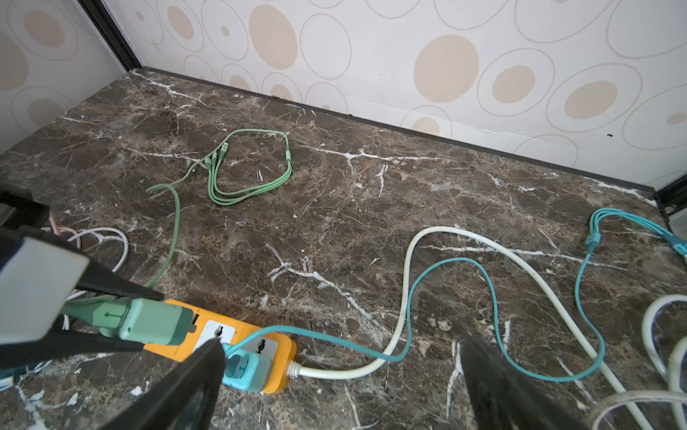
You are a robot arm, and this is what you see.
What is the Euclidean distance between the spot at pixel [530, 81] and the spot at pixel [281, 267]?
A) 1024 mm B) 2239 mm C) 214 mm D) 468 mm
D
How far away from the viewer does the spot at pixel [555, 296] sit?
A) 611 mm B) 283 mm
B
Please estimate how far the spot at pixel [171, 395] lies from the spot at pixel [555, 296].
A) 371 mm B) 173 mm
A
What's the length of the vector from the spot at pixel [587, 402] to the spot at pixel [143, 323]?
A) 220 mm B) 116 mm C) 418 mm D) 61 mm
C
